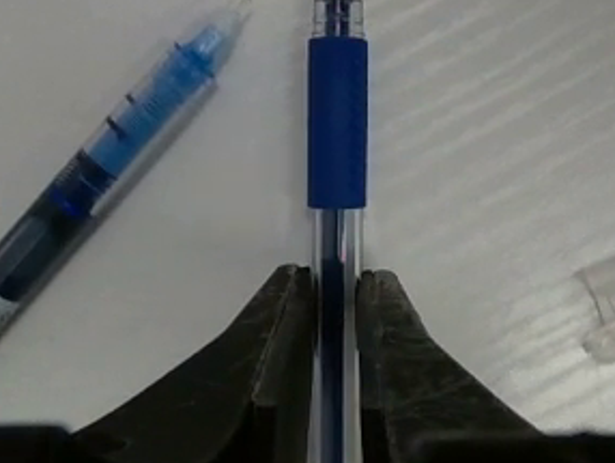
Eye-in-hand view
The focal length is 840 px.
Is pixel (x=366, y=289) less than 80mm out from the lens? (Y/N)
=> N
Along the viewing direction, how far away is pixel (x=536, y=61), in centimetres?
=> 14.7cm, roughly.
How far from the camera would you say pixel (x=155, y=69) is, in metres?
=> That's 0.145m.
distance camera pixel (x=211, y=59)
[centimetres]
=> Looks like 14.5cm.
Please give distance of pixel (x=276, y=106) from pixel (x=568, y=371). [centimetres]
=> Around 7.2cm, point to point.
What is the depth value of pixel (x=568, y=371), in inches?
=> I'd estimate 6.1in.
